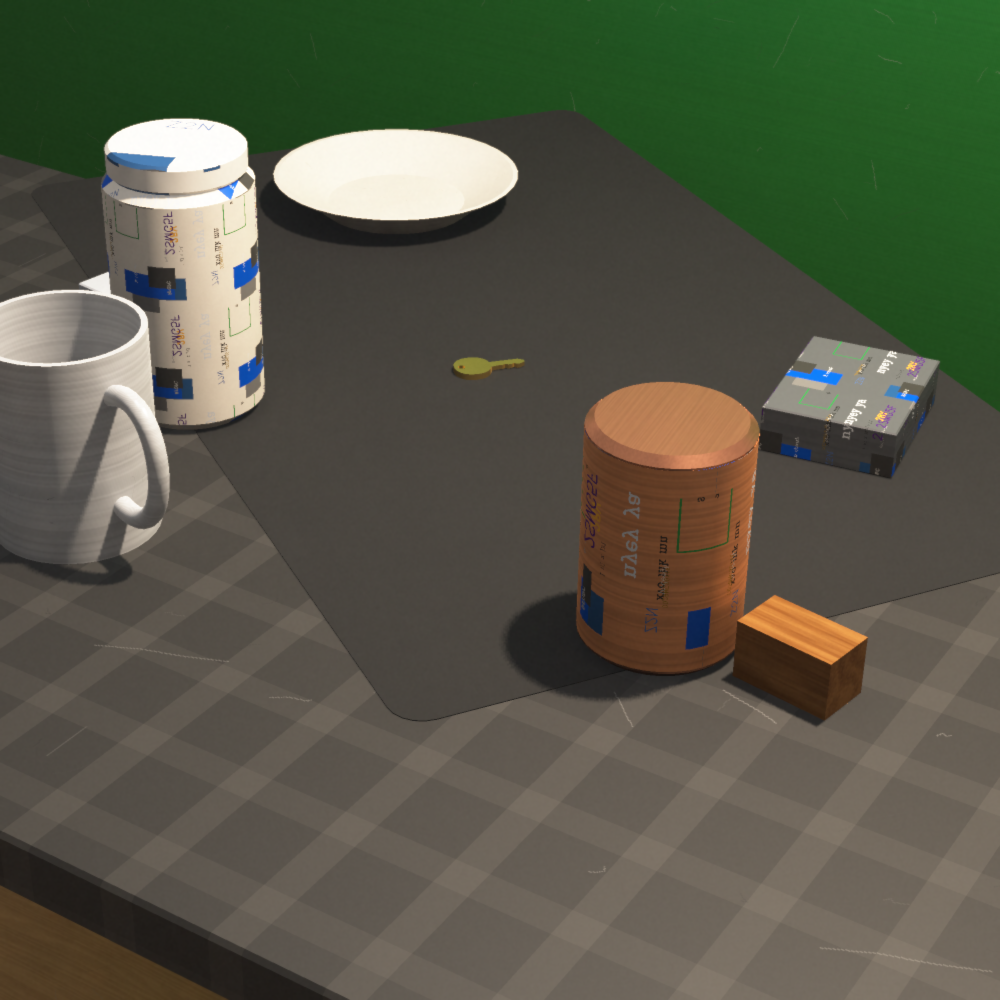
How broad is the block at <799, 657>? That'd be about 39 mm.
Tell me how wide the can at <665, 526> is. Something like 72 mm.
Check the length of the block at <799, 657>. Roughly 59 mm.
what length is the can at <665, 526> close to 127 mm
